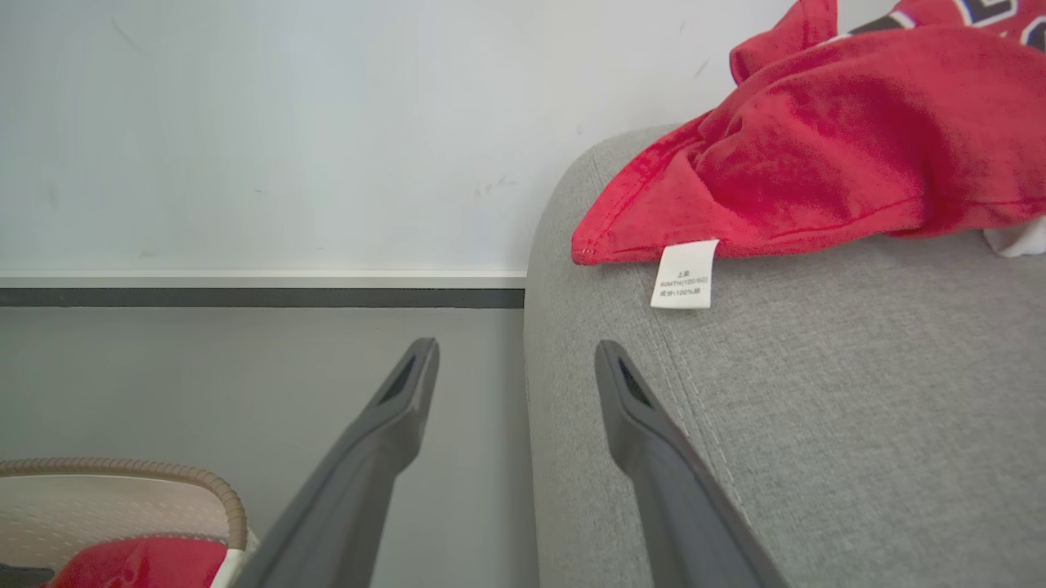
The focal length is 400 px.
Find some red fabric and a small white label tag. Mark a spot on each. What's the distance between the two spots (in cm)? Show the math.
Red fabric: pixel (873, 135), depth ≈ 14.3 cm
Small white label tag: pixel (684, 272), depth ≈ 17.3 cm
Gap across the image ≈ 8.0 cm
Depth gap = 17.3 - 14.3 = 3.0 cm
Distance = sqrt(gap across the image^2 + depth gap^2) = sqrt(8.0^2 + 3.0^2) = 8.5 cm
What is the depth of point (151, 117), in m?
0.41
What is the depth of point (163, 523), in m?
0.33
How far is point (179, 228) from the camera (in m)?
0.51
